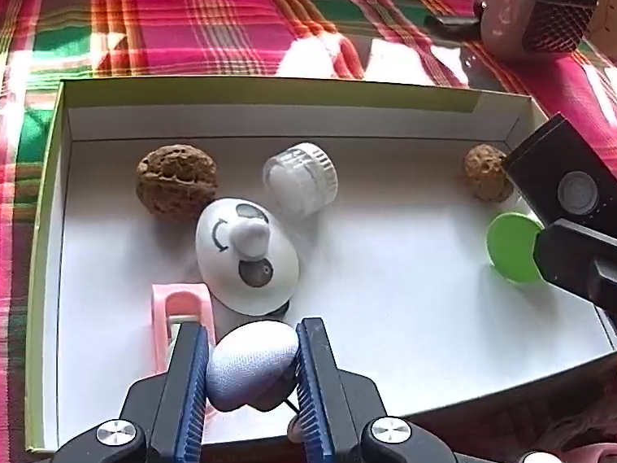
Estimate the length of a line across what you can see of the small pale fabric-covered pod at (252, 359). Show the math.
Actual size ≈ 2.0 cm
Opposite edges: (252, 322), (252, 408)
Size in the image = 408 - 322 = 86 px
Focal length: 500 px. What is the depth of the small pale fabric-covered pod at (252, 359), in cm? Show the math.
Depth = focal length × actual size / size in the image = 500 × 2.0 / 86 = 11.6 cm
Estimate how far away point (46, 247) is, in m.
0.155
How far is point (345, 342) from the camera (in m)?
0.174
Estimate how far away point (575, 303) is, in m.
0.199
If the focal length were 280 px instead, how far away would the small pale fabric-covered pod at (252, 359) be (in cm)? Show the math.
Depth = focal length × actual size / size in the image = 280 × 2.0 / 86 = 6.5 cm
